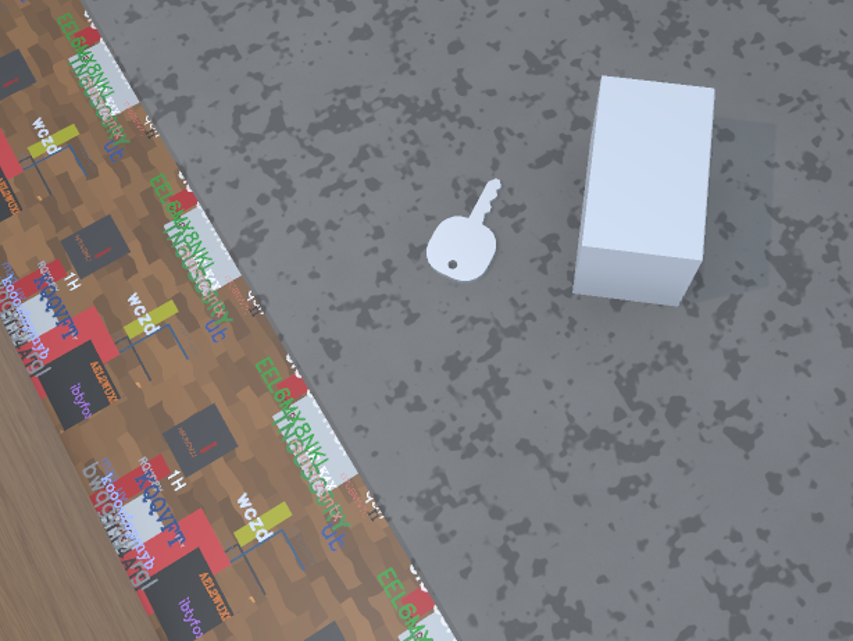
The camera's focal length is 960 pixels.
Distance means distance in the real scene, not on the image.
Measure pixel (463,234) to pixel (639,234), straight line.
8.6 centimetres
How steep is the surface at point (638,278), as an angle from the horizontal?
90 deg
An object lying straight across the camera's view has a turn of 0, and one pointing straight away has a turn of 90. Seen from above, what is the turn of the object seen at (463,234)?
63 deg
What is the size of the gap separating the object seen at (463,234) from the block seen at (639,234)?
3.4 centimetres
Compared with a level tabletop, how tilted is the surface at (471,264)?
0 deg
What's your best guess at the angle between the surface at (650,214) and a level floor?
0 deg
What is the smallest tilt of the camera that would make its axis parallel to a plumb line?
19 deg
